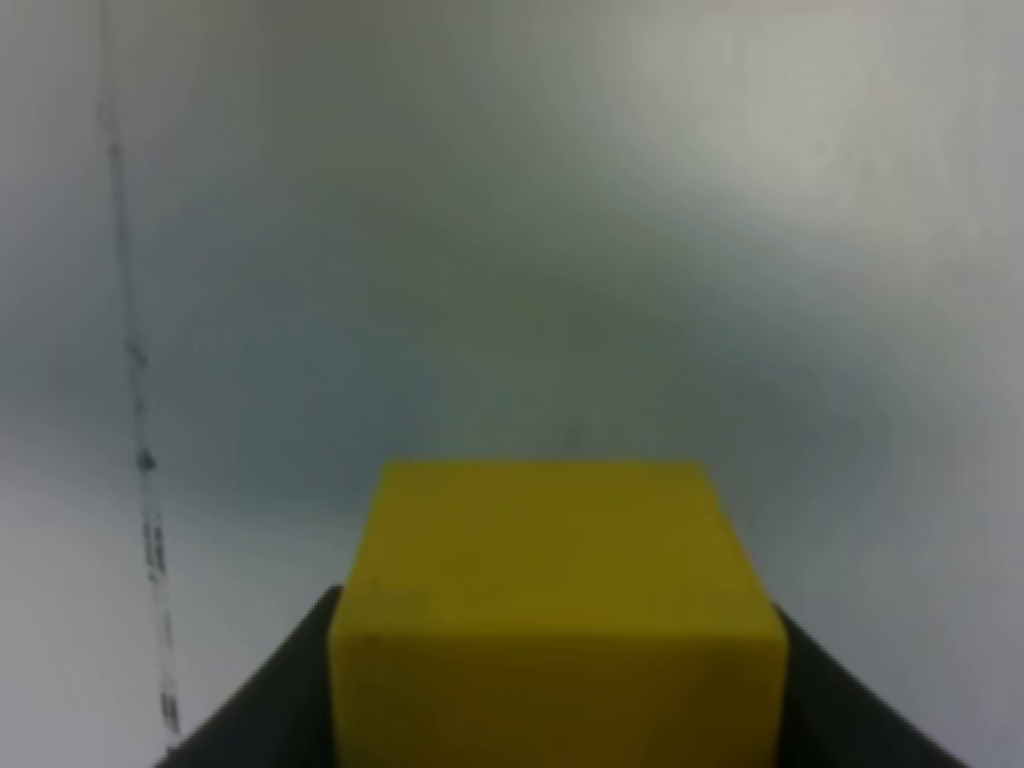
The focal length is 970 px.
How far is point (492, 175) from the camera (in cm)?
15.1
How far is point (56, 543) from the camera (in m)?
0.182
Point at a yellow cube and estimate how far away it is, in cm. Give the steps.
Position in the image: (560, 615)
Opposite edges: (336, 615), (775, 615)
Size in pixels = 775 − 336 = 439 px
True size ≈ 4.4 cm
Distance from the camera = focal length × true size ÷ size in pixels = 970 × 4.4 ÷ 439 = 9.7 cm
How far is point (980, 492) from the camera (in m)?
0.168
